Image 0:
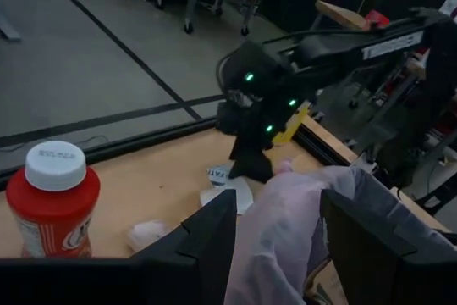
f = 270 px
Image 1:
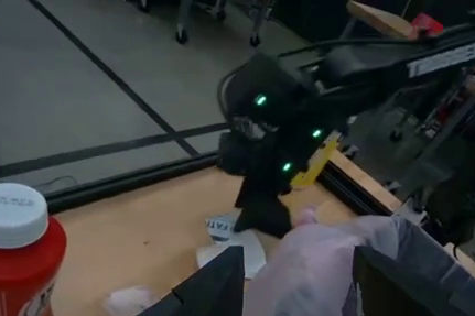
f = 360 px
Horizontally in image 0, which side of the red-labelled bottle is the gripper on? right
